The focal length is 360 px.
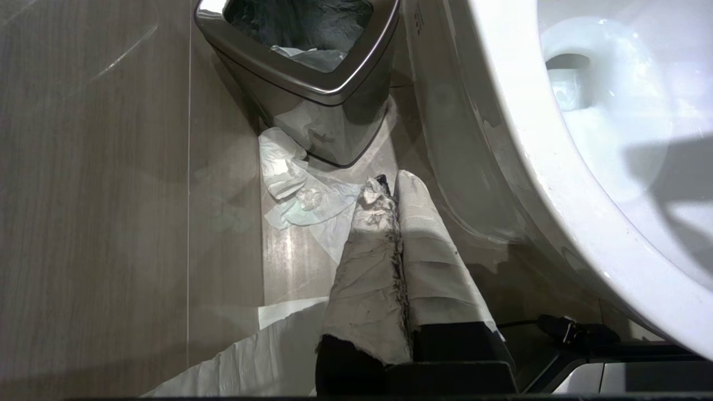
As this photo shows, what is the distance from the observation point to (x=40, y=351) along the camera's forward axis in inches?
9.18

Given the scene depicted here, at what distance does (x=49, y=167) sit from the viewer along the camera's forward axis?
0.251m

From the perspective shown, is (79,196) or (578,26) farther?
(578,26)

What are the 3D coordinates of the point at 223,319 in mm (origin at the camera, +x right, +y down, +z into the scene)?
(-183, 159, 501)

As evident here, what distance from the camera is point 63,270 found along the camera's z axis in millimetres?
255

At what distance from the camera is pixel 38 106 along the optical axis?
0.809 ft

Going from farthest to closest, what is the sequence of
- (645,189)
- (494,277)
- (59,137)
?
(494,277) → (645,189) → (59,137)

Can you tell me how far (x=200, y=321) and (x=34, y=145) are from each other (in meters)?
0.267

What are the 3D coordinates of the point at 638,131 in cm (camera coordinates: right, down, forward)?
(35.1, -9.1, 45.6)

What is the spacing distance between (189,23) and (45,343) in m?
0.406

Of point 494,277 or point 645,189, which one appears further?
point 494,277

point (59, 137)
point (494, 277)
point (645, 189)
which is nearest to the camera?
point (59, 137)

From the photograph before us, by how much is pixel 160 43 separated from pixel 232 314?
36.3cm

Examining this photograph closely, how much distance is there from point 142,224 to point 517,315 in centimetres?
60.2

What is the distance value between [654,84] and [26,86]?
2.064 feet

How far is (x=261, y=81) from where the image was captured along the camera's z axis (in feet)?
1.546

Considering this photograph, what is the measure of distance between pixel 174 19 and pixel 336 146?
290 mm

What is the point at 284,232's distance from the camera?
70.0 cm

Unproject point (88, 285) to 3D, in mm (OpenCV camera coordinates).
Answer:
(-202, 62, 275)

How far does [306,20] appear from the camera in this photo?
56.5cm

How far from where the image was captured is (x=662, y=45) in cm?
44.6

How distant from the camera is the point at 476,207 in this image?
0.676 meters

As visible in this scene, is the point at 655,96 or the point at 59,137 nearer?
the point at 59,137
